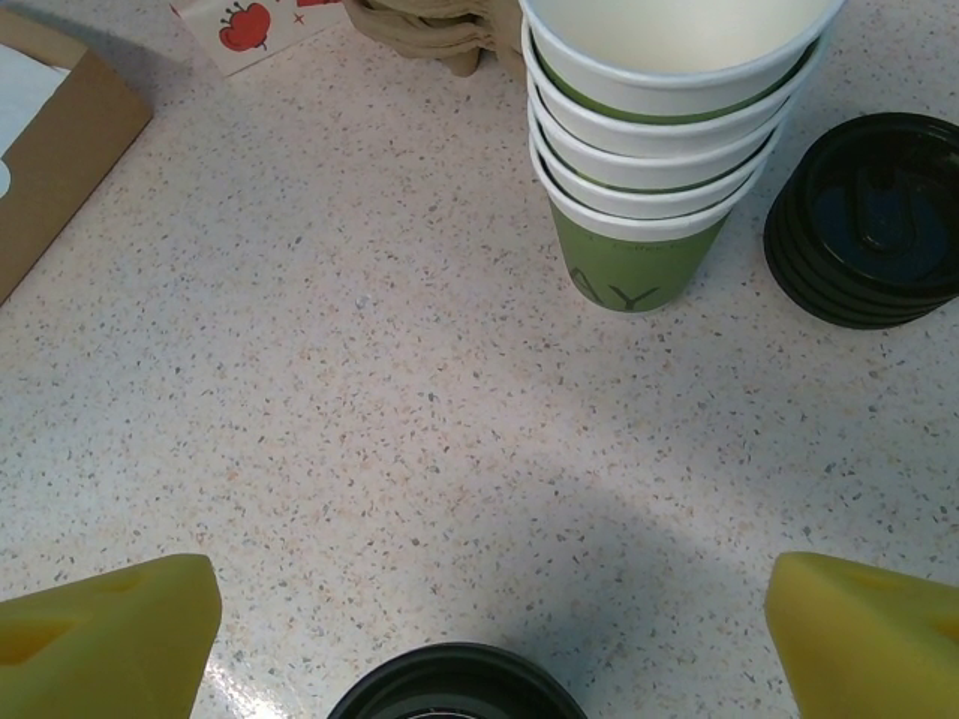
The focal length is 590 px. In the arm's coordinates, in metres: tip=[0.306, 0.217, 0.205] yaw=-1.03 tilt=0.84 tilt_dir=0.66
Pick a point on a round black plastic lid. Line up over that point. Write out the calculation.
Round black plastic lid: pixel (877, 180)
Spot straight below the gripper: (547, 592)
Error right in the picture ≈ 0.162 m
Error up in the picture ≈ 0.175 m
Picture right, in the arm's axes = (cos(yaw), sin(yaw)) = (cos(-1.03), sin(-1.03)) = (0.515, -0.857)
Picture up, in the arm's axes = (-sin(yaw), cos(yaw)) = (0.857, 0.515)
Move = error right × picture right + error up × picture up = 0.162 × (0.515, -0.857) + 0.175 × (0.857, 0.515) = (0.233, -0.049) m
Target = tip + move = (0.306, 0.217) + (0.233, -0.049) = (0.539, 0.168) m
Length of the move = √(0.233² + (-0.049)²) = 0.238 m
Lined up before the move (within 0.02 m)? 0.238 ≥ 0.02, so no
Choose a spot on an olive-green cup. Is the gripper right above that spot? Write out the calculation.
Olive-green cup: pixel (631, 265)
Spot straight below the gripper: (547, 592)
Error right in the picture ≈ 0.044 m
Error up in the picture ≈ 0.124 m
Picture right, in the arm's axes = (cos(yaw), sin(yaw)) = (cos(-1.03), sin(-1.03)) = (0.515, -0.857)
Picture up, in the arm's axes = (-sin(yaw), cos(yaw)) = (0.857, 0.515)
Move = error right × picture right + error up × picture up = 0.044 × (0.515, -0.857) + 0.124 × (0.857, 0.515) = (0.129, 0.026) m
Target = tip + move = (0.306, 0.217) + (0.129, 0.026) = (0.435, 0.243) m
Length of the move = √(0.129² + 0.026²) = 0.132 m
Lined up (within 0.02 m)? 0.132 ≥ 0.02, so no
